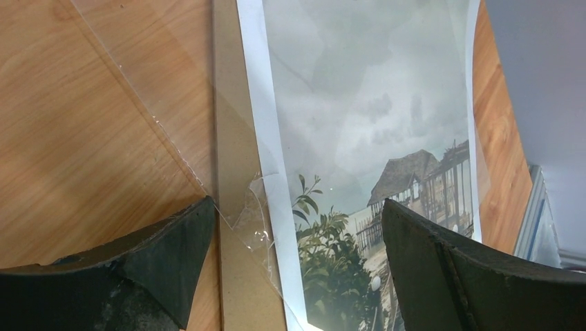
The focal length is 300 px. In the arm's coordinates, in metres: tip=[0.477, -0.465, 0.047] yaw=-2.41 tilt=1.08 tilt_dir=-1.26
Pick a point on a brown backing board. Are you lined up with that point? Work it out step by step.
Brown backing board: at (231, 138)
Going straight down, the gripper lands at: (262, 199)
Error right in the picture ~ -0.021 m
Error up in the picture ~ 0.034 m
Picture right, in the arm's axes = (cos(yaw), sin(yaw)) = (cos(-2.41), sin(-2.41)) = (-0.744, -0.668)
Picture up, in the arm's axes = (-sin(yaw), cos(yaw)) = (0.668, -0.744)
Move = error right * picture right + error up * picture up = -0.021 * (-0.744, -0.668) + 0.034 * (0.668, -0.744) = (0.038, -0.011) m
Target = tip + move = (0.477, -0.465) + (0.038, -0.011) = (0.515, -0.476) m
Length of the move = sqrt(0.038**2 + (-0.011)**2) = 0.040 m
Lined up (within 0.02 m)? 0.040 >= 0.02, so no
